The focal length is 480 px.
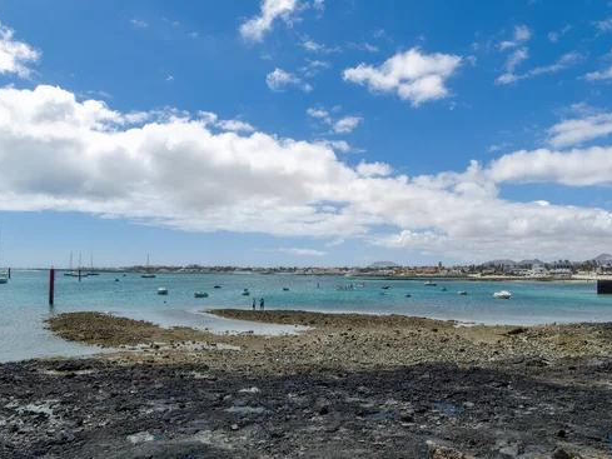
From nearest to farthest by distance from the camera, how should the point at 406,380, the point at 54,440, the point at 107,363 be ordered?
the point at 54,440, the point at 406,380, the point at 107,363

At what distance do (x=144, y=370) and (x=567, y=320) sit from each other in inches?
1770

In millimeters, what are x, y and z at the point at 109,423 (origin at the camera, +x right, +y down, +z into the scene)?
(-5156, 5097, 12413)

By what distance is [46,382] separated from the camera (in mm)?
16939

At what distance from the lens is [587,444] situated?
36.7ft

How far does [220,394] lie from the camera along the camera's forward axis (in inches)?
605

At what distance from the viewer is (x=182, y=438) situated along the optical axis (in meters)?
11.4

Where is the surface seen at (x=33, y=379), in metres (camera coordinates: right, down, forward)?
(-10.07, 5.56, 17.37)

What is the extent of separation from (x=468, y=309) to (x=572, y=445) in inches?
2209

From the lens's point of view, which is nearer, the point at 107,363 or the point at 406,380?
the point at 406,380

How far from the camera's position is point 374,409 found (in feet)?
45.6

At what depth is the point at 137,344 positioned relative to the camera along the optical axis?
96.1ft

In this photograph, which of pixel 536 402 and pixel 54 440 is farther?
pixel 536 402

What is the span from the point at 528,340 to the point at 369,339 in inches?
381

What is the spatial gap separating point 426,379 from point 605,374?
23.7 ft

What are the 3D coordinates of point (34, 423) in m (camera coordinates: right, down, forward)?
(-7.17, 5.13, 12.42)

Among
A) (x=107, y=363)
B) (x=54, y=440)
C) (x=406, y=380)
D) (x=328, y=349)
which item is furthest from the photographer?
(x=328, y=349)

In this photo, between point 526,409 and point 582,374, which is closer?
point 526,409

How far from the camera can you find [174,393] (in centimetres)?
1538

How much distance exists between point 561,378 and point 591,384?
3.70 ft

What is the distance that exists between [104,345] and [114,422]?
1768 cm

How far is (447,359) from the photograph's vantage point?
22872mm

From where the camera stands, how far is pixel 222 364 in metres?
21.5
